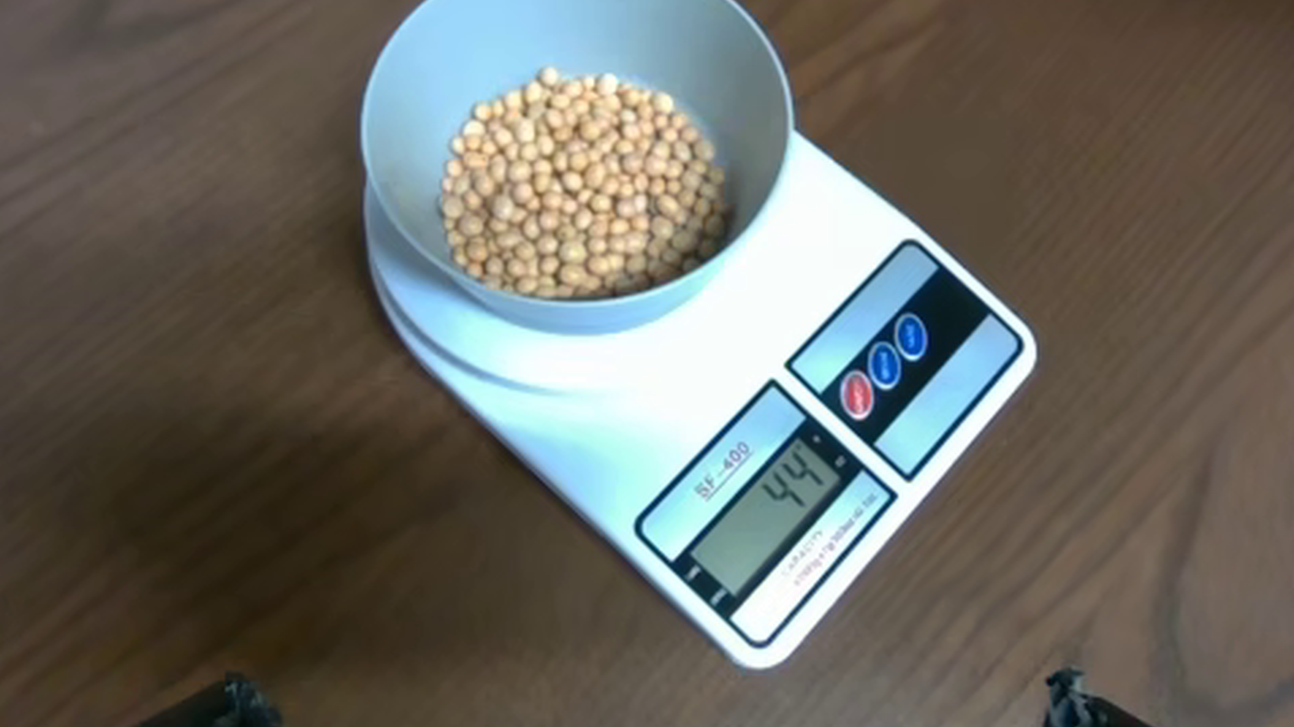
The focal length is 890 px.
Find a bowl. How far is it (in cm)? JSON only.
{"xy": [584, 9], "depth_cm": 27.9}
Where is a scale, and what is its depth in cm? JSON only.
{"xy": [747, 429], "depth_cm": 28.4}
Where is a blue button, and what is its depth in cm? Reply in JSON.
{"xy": [910, 326], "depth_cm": 29.9}
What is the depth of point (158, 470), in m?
0.29
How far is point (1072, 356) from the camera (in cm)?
31.8
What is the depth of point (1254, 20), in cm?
37.1
